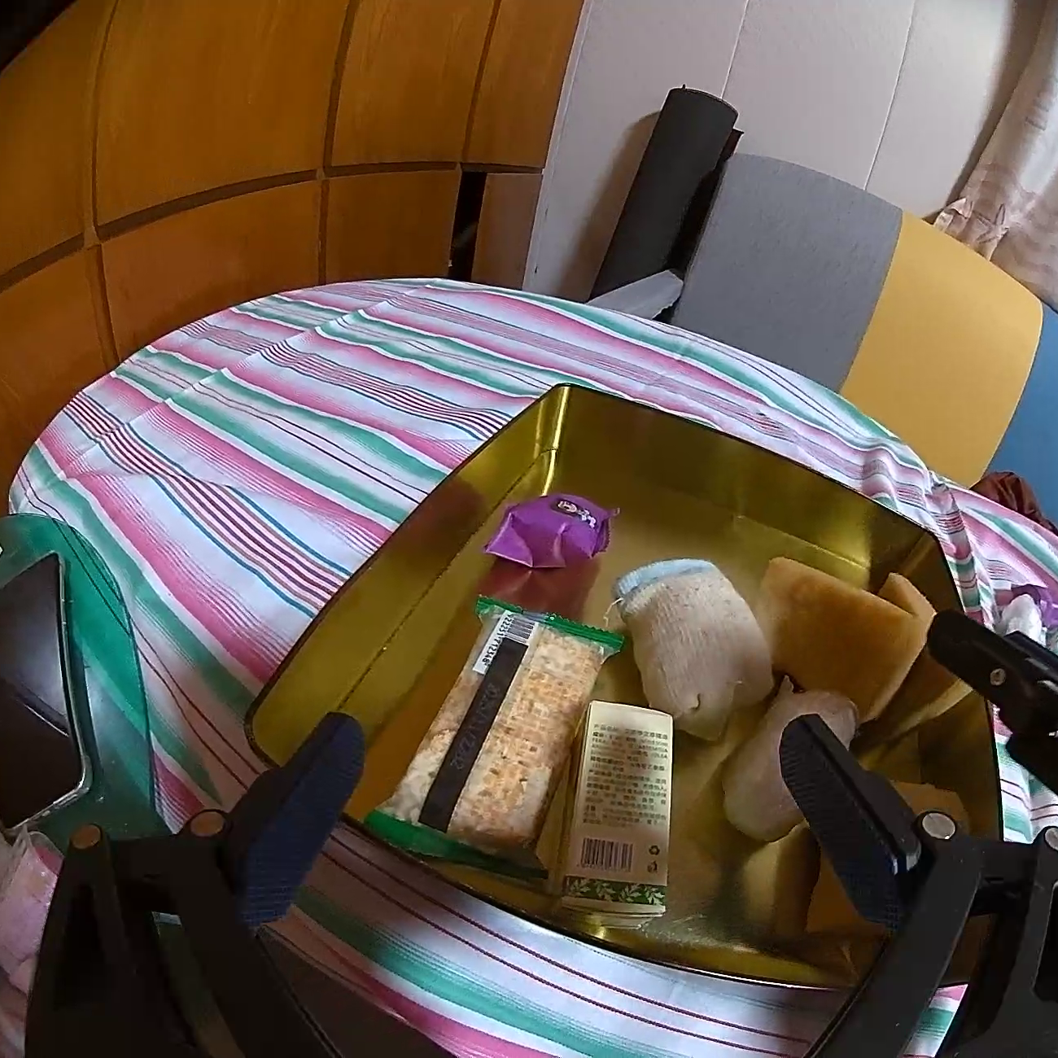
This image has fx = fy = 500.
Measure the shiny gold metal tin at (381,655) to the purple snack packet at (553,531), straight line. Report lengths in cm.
approx. 9.7 centimeters
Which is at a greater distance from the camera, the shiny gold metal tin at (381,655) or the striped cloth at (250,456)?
the striped cloth
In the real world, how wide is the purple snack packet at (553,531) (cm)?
approx. 5.0 centimeters
